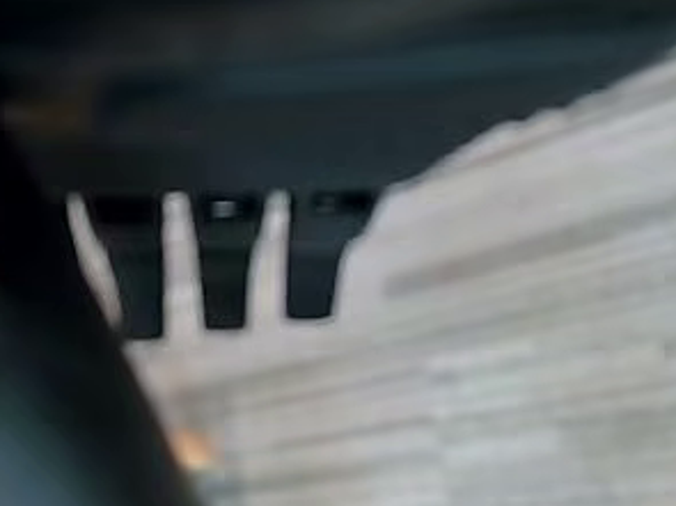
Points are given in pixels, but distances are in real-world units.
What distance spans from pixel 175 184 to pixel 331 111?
0.96 inches

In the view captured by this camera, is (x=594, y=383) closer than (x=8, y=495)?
No

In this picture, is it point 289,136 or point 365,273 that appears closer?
point 289,136

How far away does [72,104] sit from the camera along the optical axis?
0.199 feet

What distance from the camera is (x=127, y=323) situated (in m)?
0.146

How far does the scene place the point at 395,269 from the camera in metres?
0.847

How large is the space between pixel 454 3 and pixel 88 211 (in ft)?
0.240

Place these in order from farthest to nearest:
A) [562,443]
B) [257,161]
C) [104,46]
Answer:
[562,443], [257,161], [104,46]

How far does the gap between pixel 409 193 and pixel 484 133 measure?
802mm

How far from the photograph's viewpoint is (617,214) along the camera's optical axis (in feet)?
2.505

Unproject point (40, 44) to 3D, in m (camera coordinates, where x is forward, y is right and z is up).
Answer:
(0.053, -0.023, 0.016)

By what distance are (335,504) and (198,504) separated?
2.443ft

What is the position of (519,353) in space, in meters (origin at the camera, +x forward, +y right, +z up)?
(0.754, 0.184, -0.108)

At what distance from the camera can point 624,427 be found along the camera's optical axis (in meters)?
0.690

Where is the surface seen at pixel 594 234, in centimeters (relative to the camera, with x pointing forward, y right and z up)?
(76.6, 25.4, 1.5)

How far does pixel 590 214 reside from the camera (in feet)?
2.545

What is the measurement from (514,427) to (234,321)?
2.052ft

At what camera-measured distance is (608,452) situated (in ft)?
2.256

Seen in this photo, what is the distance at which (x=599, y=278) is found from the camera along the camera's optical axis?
2.454 feet

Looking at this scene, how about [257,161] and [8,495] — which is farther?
[257,161]

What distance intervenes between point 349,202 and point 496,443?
0.679 m

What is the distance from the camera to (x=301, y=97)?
0.208 ft

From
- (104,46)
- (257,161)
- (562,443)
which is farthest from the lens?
(562,443)
